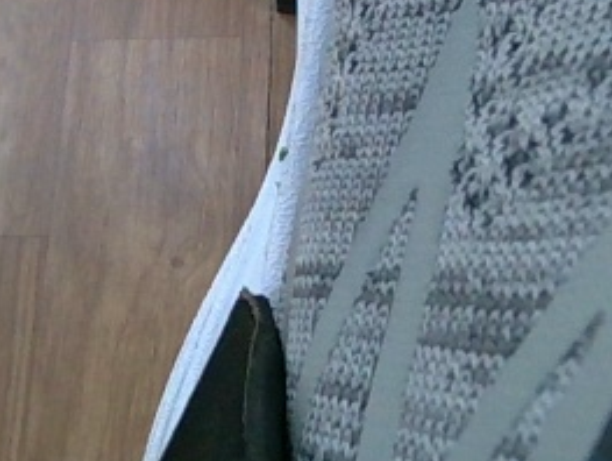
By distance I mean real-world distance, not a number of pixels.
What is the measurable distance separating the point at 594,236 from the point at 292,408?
0.098 ft

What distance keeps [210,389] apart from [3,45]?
580 mm

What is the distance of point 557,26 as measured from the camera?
7.1 cm

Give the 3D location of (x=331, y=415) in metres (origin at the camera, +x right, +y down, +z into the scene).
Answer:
(0.002, 0.015, 0.078)

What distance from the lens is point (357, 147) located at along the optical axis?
8.6cm

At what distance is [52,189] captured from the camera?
23.10 inches

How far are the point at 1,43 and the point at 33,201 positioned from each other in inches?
4.60

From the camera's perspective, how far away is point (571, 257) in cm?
6.6

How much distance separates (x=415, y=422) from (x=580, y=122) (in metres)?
0.025

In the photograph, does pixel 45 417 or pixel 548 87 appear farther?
pixel 45 417

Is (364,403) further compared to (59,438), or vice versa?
(59,438)

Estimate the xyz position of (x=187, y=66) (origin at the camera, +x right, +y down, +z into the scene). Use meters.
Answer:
(-0.079, -0.109, 0.609)

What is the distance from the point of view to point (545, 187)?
0.226ft

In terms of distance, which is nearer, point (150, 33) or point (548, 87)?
point (548, 87)

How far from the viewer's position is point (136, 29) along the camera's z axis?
0.615 metres

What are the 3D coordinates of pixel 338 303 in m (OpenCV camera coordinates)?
(0.003, 0.006, 0.083)

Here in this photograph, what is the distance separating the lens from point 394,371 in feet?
0.247

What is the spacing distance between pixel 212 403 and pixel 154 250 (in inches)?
19.98

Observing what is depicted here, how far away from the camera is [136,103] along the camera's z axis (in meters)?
0.602

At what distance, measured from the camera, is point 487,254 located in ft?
0.232

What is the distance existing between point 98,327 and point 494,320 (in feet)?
1.709
